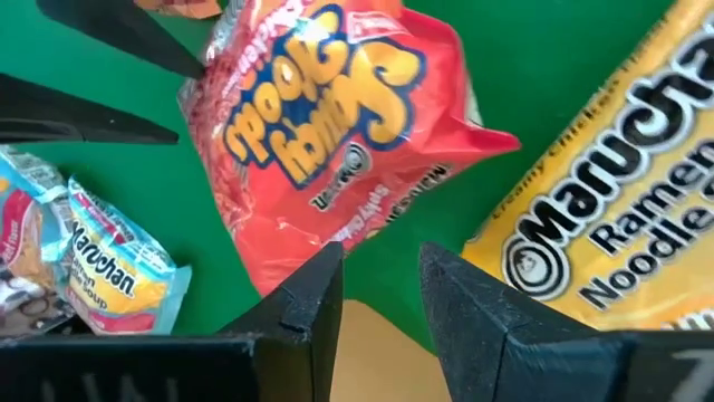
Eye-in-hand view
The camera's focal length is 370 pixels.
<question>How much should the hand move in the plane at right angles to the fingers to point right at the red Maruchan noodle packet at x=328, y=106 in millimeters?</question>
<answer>Move the gripper 20 millimeters left and 43 millimeters up.</answer>
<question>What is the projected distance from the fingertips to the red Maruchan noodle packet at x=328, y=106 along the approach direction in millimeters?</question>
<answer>30 millimeters ahead.</answer>
